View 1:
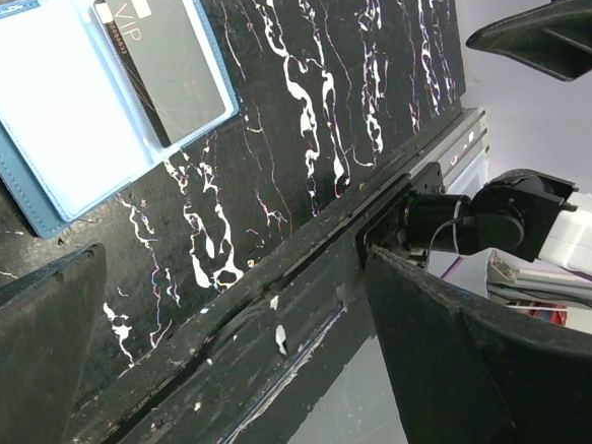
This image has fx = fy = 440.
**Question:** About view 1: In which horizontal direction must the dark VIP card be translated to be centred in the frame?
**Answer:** Right.

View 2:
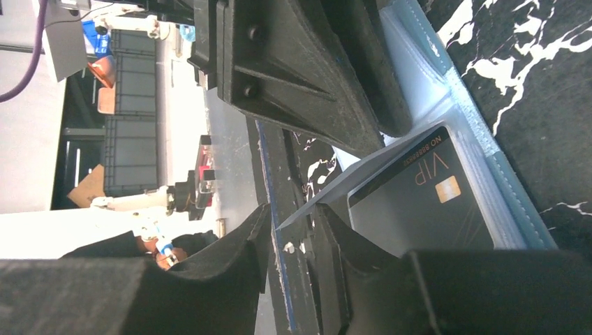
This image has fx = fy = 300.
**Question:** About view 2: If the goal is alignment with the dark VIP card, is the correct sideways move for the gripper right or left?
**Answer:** Right.

